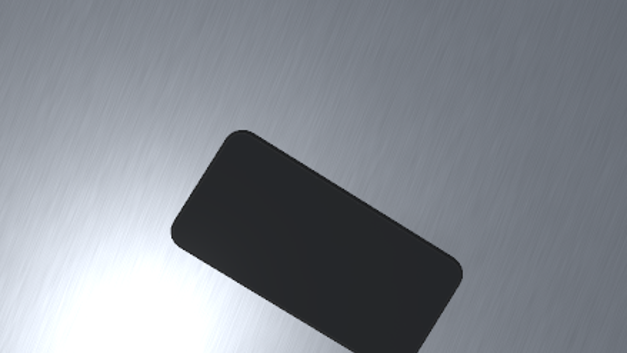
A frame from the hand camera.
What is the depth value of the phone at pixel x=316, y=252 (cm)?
around 32.5 cm
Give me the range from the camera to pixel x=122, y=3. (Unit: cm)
around 32.8 cm
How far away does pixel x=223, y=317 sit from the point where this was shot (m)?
around 0.337 m
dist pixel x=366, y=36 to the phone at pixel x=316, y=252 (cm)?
around 11.7 cm
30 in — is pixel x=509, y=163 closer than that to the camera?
yes
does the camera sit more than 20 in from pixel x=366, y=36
no
